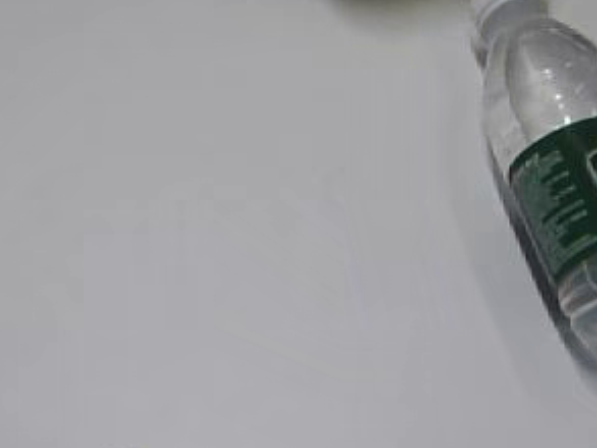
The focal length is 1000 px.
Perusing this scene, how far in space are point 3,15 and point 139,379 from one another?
20.8cm

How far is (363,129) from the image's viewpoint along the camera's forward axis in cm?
43.6

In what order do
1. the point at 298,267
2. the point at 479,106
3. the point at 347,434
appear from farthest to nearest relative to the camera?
the point at 479,106 → the point at 298,267 → the point at 347,434

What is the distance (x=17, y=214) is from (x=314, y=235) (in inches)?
4.81

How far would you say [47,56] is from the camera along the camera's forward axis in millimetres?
468

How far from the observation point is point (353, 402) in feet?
1.188

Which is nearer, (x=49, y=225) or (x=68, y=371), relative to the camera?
(x=68, y=371)

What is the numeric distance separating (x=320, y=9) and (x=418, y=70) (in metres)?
0.060

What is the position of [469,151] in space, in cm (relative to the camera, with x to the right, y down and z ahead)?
(7.3, -3.1, 42.6)

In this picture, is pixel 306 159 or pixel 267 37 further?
pixel 267 37

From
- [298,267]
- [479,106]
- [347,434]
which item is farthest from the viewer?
[479,106]

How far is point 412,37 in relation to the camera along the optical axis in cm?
46.6

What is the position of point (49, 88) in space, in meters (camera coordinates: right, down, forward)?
(-0.111, -0.060, 0.456)

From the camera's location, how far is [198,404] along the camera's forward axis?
36.4 centimetres

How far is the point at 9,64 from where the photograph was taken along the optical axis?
0.466 meters

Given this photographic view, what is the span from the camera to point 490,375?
0.366 metres

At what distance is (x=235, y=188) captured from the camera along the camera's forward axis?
0.420 metres

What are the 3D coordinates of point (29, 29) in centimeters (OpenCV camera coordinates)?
(-12.5, -9.0, 47.8)

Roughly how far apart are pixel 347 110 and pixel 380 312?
0.339ft

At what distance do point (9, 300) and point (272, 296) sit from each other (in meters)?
0.101

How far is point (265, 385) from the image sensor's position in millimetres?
367

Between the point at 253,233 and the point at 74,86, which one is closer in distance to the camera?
the point at 253,233

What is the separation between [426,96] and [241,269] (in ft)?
0.392
